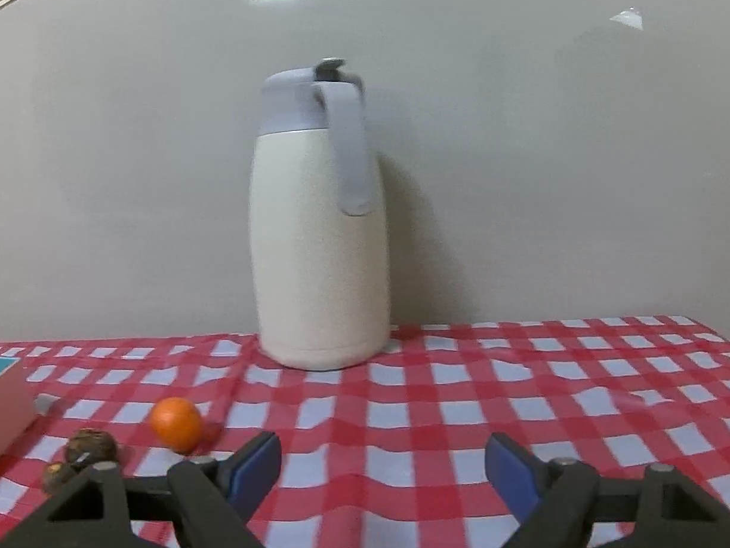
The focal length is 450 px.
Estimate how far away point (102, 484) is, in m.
0.07
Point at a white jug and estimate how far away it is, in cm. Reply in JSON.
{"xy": [317, 214], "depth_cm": 35.0}
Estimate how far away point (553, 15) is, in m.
0.40
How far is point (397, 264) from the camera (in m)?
0.50
